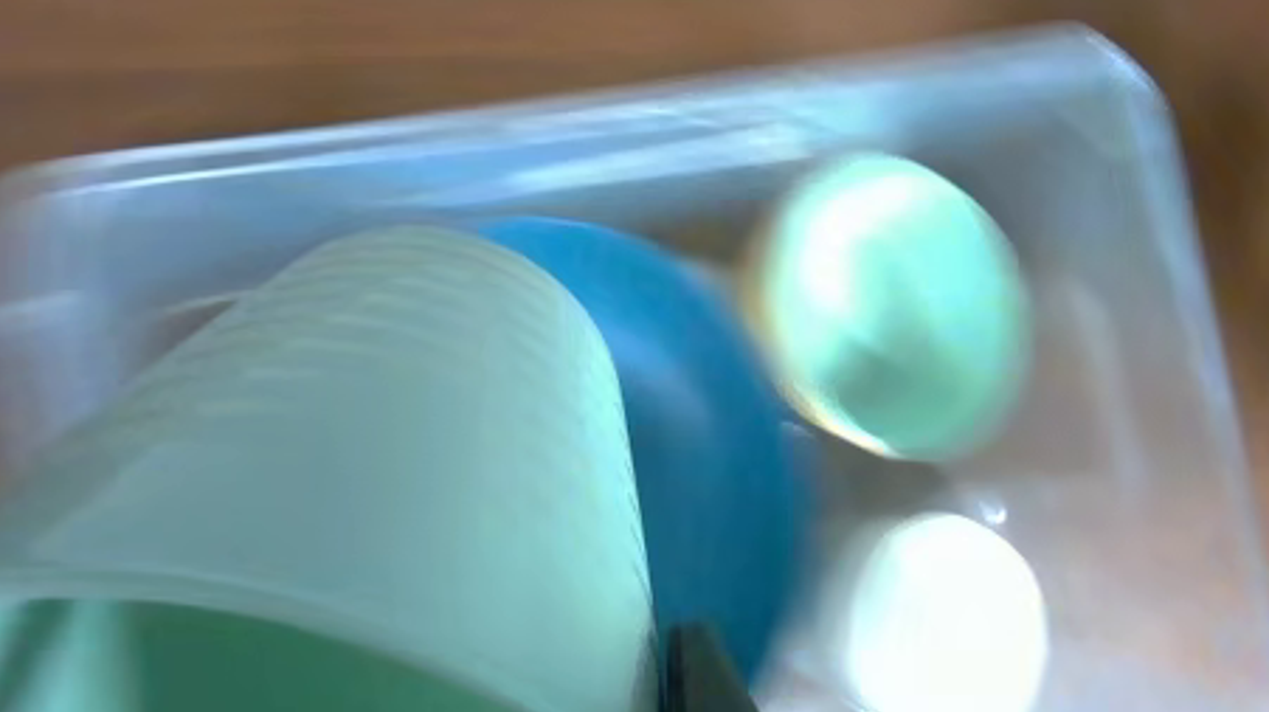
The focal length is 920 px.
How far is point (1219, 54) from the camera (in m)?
0.594
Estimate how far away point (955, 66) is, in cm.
49.7
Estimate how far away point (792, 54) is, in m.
0.453
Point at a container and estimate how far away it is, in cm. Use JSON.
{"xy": [99, 251], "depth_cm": 31.9}
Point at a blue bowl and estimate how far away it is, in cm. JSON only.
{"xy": [724, 477], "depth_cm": 35.8}
